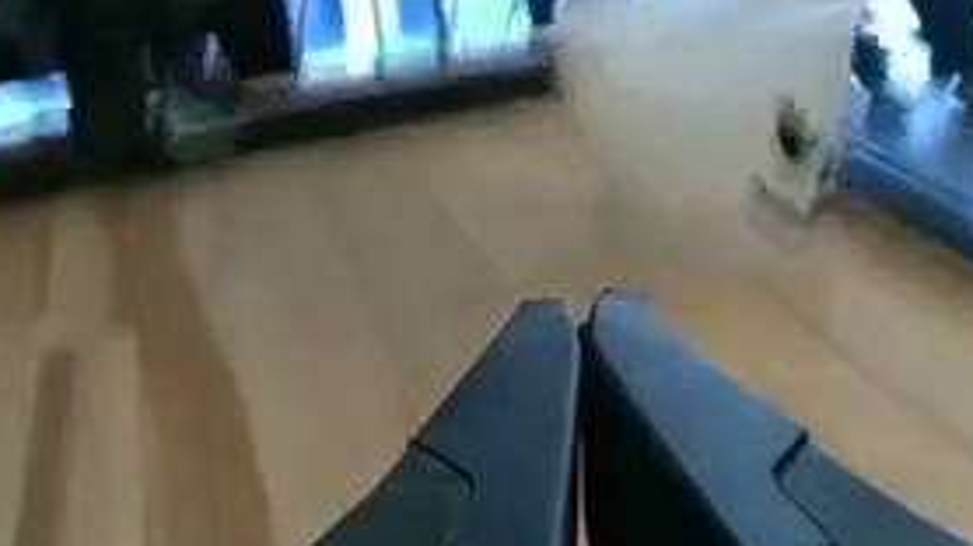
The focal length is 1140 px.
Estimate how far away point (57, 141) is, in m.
0.750
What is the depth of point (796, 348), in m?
0.459
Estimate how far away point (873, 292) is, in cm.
49.6
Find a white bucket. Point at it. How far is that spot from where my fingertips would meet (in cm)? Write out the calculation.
Where the fingertips would meet: at (591, 345), depth ~ 10.9 cm
White bucket: at (705, 64), depth ~ 48.7 cm
Ahead = object depth - fingertip depth = 48.7 - 10.9 = 37.8 cm
Right of the fingertips ~ 8.5 cm
Down from the fingertips ~ -5.6 cm
Straight-line distance = sqrt(ahead**2 + right**2 + down**2) = sqrt(37.8**2 + 8.5**2 + (-5.6)**2) = 39.1 cm
